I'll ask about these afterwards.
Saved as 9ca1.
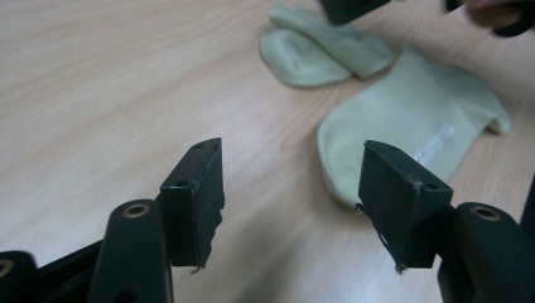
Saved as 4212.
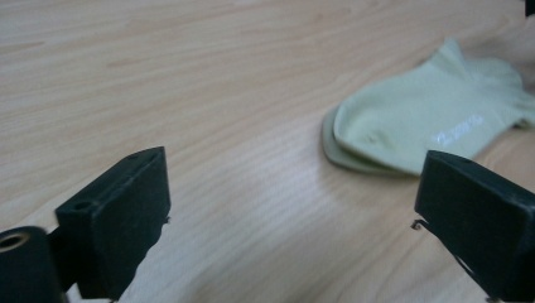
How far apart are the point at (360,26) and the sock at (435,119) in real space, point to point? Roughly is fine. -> Approx. 147 mm
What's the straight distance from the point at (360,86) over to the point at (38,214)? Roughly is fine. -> Approx. 218 mm
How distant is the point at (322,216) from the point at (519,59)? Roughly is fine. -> Approx. 287 mm
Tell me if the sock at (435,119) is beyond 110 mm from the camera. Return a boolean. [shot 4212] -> True
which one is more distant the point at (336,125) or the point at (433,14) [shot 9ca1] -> The point at (433,14)
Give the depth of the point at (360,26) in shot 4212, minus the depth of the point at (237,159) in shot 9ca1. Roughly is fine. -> 138 mm
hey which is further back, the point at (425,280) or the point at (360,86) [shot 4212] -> The point at (360,86)
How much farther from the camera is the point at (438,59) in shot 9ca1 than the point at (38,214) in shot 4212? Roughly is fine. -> 119 mm
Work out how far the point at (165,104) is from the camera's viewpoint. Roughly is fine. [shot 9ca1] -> Approx. 159 mm
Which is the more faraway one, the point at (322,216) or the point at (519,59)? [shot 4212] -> The point at (519,59)
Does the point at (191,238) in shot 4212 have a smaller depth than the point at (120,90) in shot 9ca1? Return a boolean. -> True
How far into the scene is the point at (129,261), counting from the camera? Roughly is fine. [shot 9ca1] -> Approx. 52 mm
